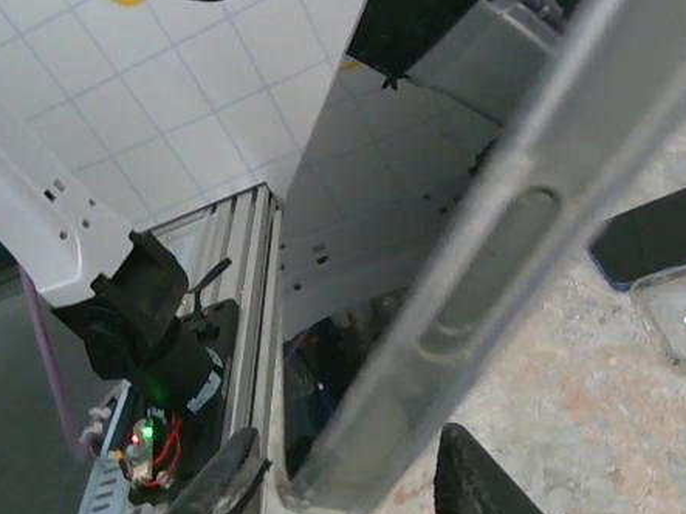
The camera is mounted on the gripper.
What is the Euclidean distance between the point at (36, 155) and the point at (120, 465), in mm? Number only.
246

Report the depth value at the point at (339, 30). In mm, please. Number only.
647

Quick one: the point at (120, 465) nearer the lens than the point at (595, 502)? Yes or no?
no

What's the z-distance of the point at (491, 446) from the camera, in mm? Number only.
373

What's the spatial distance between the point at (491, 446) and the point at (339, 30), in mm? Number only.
462

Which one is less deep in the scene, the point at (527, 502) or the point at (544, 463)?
point at (527, 502)

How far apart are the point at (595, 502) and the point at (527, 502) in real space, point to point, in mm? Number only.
299

